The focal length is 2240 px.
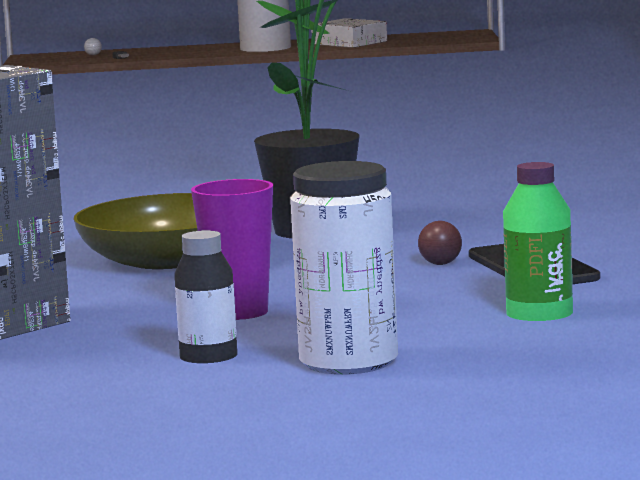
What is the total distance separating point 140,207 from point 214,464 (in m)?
0.700

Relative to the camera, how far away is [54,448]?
154.9cm

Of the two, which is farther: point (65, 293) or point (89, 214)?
point (89, 214)

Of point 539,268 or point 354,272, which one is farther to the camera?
point 539,268

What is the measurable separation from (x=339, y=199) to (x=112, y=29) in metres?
2.243

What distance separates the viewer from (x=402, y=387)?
165.1 cm

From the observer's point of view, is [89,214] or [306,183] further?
[89,214]

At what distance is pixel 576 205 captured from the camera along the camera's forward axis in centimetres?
224.6

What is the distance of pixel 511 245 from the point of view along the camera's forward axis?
1.814m

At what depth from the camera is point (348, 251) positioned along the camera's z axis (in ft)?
5.464

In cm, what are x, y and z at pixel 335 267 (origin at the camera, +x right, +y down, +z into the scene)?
(1.2, 2.0, 166.9)

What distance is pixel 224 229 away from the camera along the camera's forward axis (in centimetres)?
184.5

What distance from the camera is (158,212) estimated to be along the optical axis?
7.112ft

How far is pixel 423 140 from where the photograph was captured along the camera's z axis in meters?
2.648

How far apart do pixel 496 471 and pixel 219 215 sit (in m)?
0.468

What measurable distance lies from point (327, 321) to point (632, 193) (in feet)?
2.278

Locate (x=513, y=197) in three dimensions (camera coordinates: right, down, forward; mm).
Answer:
(157, -34, 1816)
